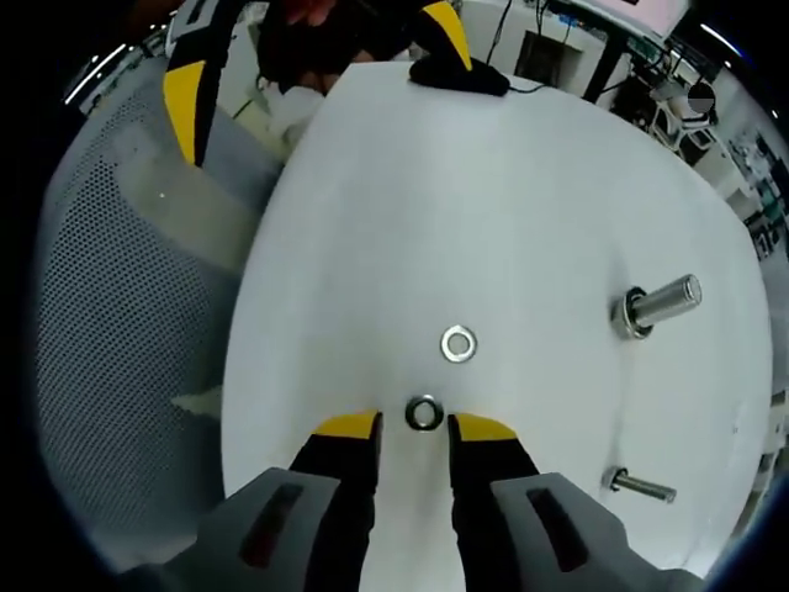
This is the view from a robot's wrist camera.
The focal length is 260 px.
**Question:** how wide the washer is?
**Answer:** 19 mm

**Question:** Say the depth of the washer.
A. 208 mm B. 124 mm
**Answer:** B.

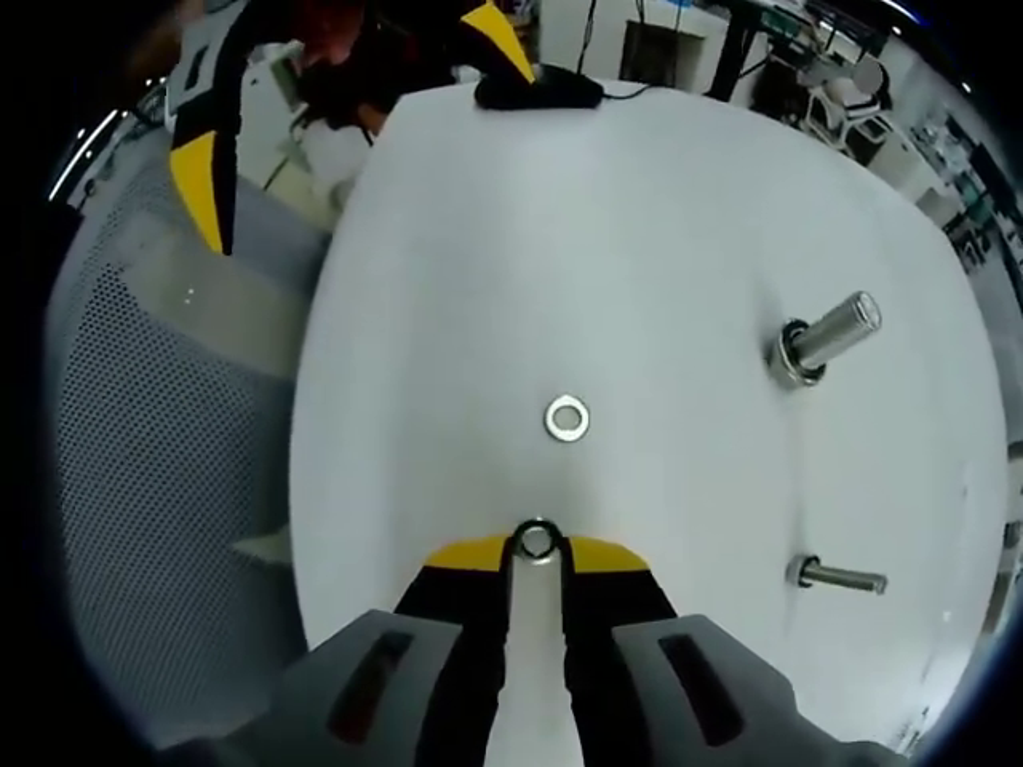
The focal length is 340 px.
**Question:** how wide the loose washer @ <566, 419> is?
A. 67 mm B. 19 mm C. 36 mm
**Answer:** B.

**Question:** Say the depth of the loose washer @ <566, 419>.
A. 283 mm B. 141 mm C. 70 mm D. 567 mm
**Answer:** B.

